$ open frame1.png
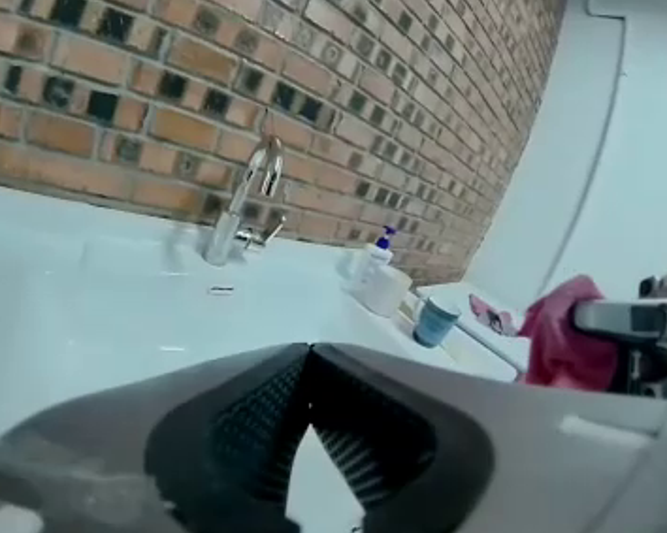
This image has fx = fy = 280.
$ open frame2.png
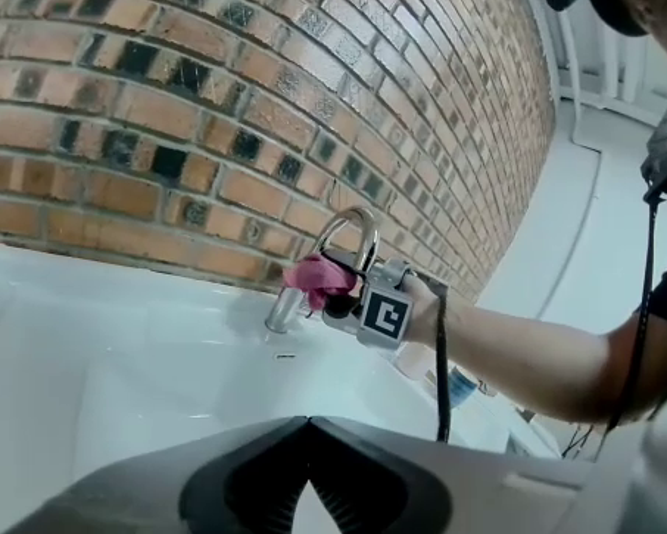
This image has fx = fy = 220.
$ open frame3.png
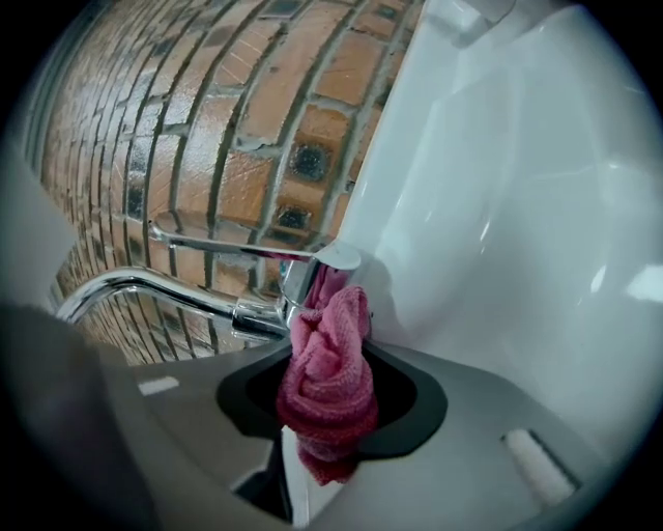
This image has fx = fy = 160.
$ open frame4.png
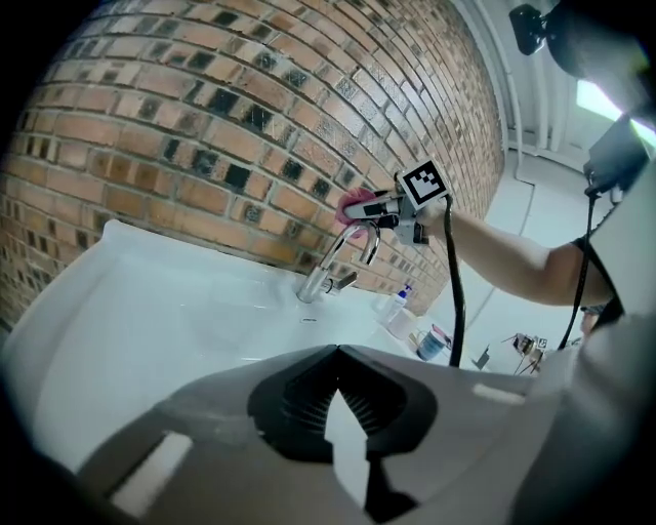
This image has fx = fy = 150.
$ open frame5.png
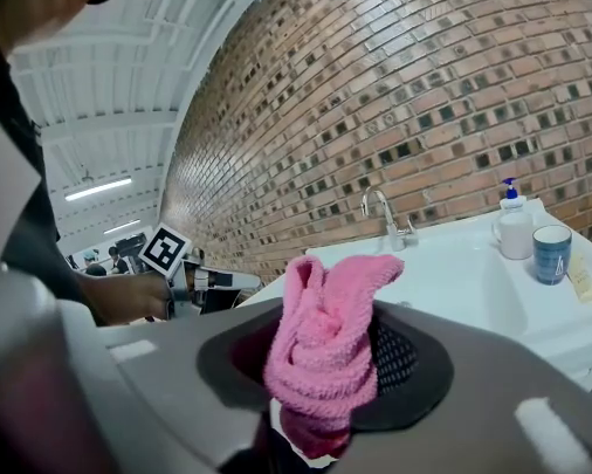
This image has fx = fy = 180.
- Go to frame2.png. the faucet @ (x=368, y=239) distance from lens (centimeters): 27.1
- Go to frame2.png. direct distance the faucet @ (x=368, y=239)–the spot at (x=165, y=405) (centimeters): 33.7
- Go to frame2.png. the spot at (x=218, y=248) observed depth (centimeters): 34.4
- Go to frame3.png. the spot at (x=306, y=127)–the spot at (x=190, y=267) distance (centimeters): 21.4
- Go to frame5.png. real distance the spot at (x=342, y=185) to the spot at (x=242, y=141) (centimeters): 75.6
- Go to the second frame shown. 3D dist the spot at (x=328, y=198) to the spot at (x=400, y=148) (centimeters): 21.4
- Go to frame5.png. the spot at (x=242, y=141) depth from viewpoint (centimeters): 104.0
